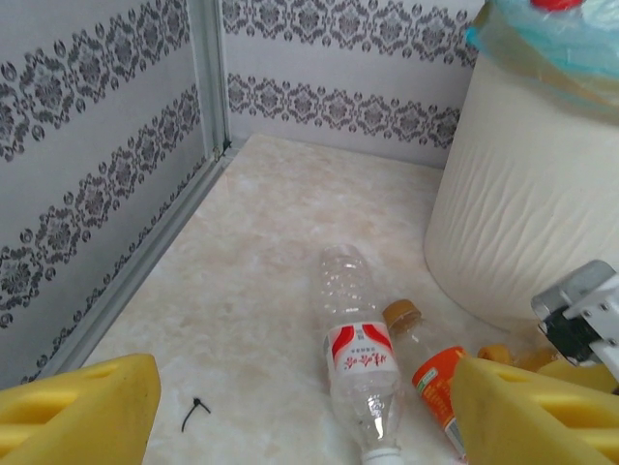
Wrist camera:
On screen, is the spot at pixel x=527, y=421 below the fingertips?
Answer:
Yes.
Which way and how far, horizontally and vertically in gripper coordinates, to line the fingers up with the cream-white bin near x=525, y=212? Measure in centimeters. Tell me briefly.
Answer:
Go 19.1 cm right and 5.4 cm down.
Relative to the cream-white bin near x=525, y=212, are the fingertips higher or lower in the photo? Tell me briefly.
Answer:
The fingertips are lower in the photo.
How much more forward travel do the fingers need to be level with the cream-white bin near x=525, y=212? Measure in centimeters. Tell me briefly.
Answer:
Estimated 23.7 cm.
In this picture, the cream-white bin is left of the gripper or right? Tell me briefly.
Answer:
Right.
